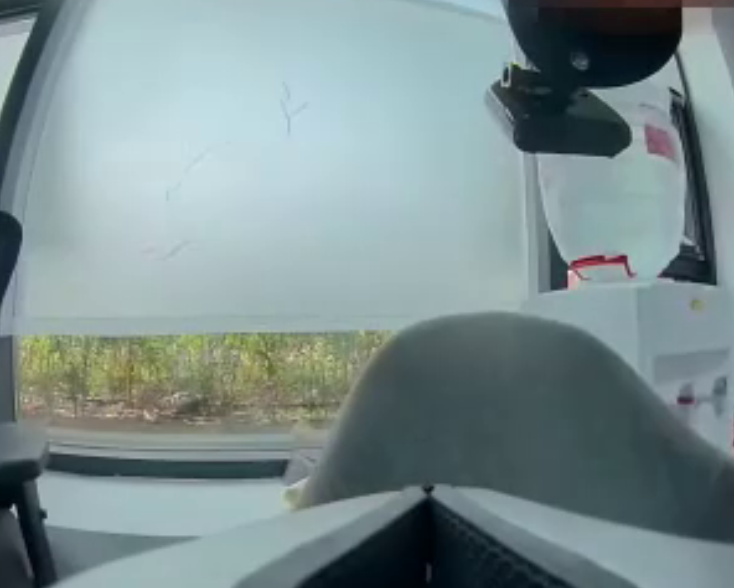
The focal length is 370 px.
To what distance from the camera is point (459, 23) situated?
3.883ft

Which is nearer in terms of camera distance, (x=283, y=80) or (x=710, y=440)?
(x=710, y=440)

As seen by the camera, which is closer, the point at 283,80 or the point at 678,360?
the point at 678,360

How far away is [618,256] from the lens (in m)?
0.512

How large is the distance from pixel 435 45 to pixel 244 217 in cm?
87.9

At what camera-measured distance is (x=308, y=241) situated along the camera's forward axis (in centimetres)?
103.7

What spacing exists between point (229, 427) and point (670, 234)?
3.683 ft

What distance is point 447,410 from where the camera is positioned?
292mm

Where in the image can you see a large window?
(274, 164)

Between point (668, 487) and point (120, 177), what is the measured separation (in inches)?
52.04

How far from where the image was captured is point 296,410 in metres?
1.017

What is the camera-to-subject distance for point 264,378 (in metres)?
1.007

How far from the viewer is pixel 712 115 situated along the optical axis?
45.14 inches

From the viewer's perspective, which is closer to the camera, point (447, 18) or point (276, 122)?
point (276, 122)

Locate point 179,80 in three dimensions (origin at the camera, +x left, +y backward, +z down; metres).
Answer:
(0.583, -1.012, -0.645)

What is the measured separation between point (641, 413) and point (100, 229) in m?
1.242

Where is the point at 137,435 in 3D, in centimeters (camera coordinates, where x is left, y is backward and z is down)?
(64.6, -93.6, 38.5)

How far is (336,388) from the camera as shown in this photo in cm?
103.8
